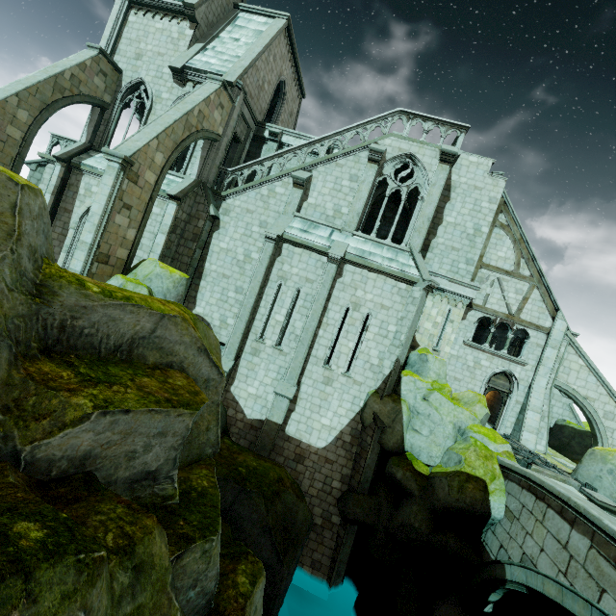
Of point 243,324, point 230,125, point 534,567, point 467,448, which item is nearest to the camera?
point 534,567

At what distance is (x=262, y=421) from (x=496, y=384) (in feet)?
42.7

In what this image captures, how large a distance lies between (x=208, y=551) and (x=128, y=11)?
25.1m

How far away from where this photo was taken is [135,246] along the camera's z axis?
12.9 metres

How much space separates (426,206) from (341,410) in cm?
1033

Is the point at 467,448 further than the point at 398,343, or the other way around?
the point at 398,343

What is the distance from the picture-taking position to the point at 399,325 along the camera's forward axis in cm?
1376

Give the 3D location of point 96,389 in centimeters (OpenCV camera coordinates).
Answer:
(-323, 124, 470)

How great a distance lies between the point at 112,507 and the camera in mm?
3684

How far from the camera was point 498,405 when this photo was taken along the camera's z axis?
64.7 feet

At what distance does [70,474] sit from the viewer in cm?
414

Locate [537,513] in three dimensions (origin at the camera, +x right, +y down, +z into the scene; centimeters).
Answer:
(627, 561, 841)

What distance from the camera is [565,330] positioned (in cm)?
1650

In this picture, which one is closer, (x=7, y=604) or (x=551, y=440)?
(x=7, y=604)

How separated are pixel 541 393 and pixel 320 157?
17.0 metres

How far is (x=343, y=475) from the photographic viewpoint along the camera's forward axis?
44.3ft

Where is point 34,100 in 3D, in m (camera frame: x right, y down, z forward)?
(-12.21, -9.25, 13.73)

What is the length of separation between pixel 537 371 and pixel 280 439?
554 inches

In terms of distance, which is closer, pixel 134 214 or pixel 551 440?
pixel 134 214

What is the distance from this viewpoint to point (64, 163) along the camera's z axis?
16.0 m

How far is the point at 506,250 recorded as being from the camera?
1734 centimetres

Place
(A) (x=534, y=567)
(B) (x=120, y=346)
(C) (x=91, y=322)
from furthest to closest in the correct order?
(A) (x=534, y=567) > (B) (x=120, y=346) > (C) (x=91, y=322)

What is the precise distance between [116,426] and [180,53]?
65.6 feet
